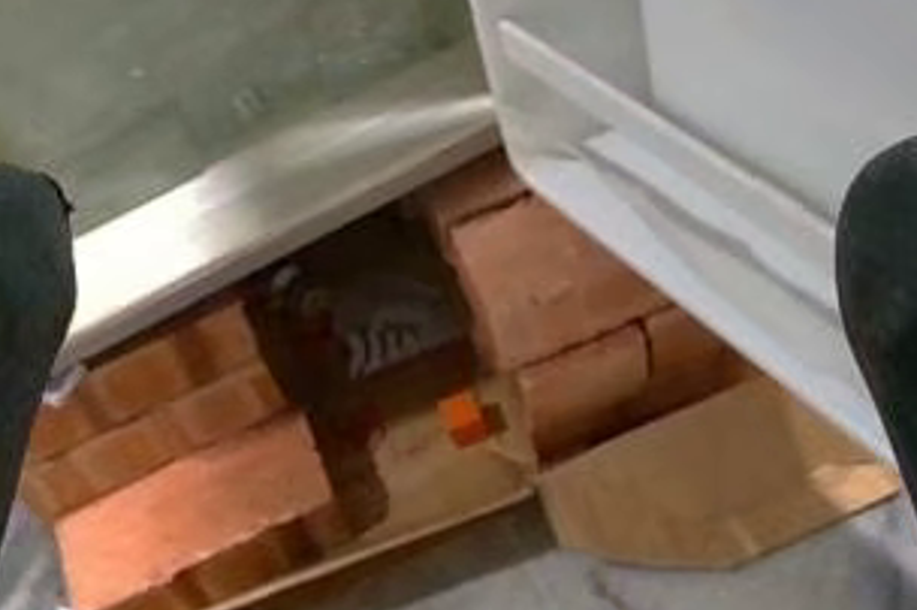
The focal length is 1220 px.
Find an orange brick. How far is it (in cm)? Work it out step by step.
Location: (224, 520)
Endpoints: (68, 588), (325, 476)
Span in the image = √((325 − 68)² + (588 − 476)²) = 280 px
True span ≈ 20.7 cm
Depth = focal length × true span ÷ span in the image = 1220 × 20.7 ÷ 280 = 90.2 cm
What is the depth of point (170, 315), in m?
0.88
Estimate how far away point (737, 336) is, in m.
0.63
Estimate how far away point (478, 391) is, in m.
0.99
